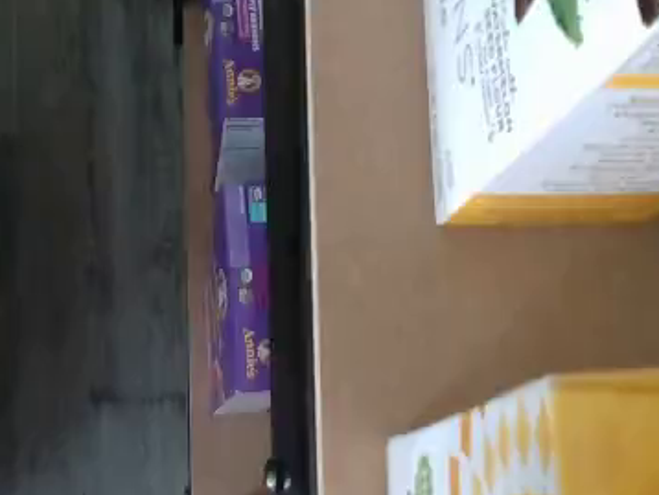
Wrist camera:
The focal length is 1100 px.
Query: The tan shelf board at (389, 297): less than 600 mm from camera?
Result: yes
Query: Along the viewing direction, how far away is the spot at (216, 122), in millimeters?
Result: 791 mm
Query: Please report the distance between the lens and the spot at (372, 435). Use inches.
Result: 9.9 in
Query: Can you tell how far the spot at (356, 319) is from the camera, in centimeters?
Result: 25.7 cm
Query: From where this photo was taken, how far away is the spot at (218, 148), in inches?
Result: 32.2 in
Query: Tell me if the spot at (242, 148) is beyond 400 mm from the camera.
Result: yes
